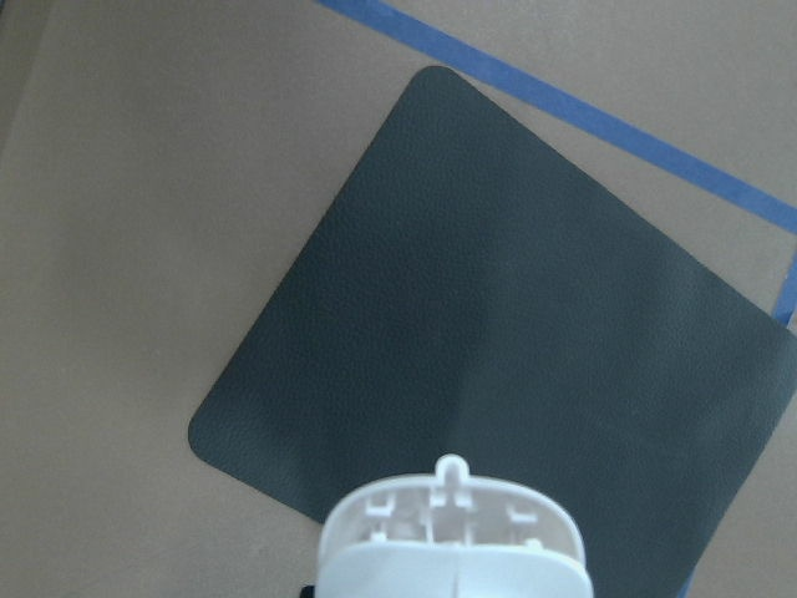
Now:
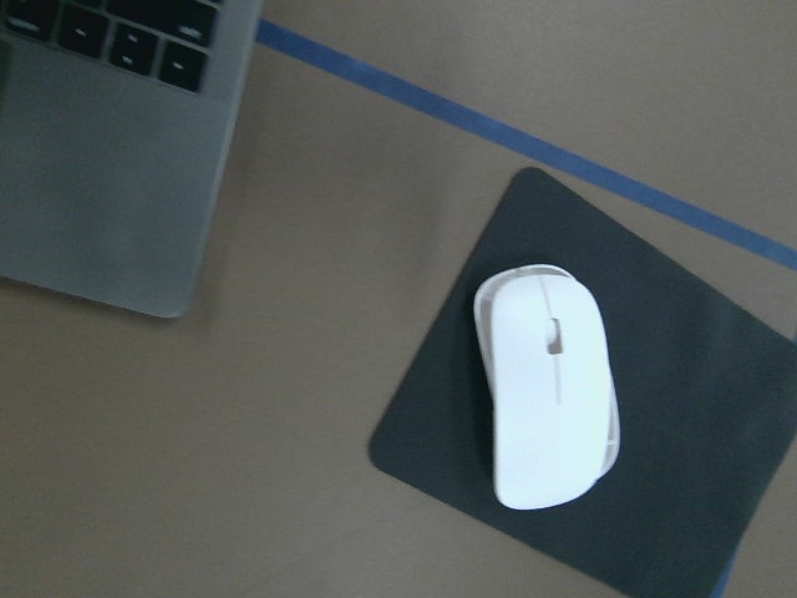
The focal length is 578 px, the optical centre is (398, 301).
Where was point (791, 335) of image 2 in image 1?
[769, 308]
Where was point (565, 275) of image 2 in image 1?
moved
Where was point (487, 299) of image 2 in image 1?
moved
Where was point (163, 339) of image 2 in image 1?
out of view
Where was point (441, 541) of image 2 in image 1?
hidden
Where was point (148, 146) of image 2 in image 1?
out of view
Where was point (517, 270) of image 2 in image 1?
moved
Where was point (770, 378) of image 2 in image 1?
[741, 360]
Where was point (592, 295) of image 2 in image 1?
moved
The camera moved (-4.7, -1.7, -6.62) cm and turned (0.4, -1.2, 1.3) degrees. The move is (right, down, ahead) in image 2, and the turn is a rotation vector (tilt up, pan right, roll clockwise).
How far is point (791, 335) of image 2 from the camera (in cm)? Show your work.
Same point in image 1: (769, 308)
Lens distortion: small
With the camera's turn undone = (769, 308) rotated by (-0.4, 1.2, -1.3) degrees = (786, 303)
Shift in y = 303 − 335 = -32 px
Pixels from centre = 303 − 301 = 2 px
Depth = (focal length × move down − pixels from centre × move ahead) / shift = (578 × (-1.7) − 2 × (-6.62)) / (-32) = (-982.6 − (-13.24)) / (-32) = -969.36 / (-32) = 30.3 cm
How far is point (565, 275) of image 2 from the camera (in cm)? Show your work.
Same point in image 1: it moved, so can't triangulate
Depth by eye ≈ 27.2 cm
